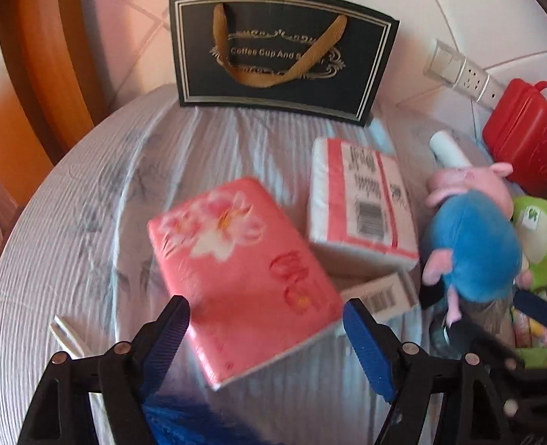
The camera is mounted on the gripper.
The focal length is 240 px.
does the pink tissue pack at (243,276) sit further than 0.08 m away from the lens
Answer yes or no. yes
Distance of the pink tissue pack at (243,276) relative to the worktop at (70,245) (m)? 0.187 m
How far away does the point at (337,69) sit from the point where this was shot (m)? 0.248 m
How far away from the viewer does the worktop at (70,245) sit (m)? 0.172 m
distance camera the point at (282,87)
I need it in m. 0.278 m
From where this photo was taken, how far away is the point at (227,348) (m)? 0.104 m
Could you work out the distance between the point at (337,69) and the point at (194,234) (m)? 0.260 m
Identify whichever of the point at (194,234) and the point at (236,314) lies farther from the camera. the point at (194,234)
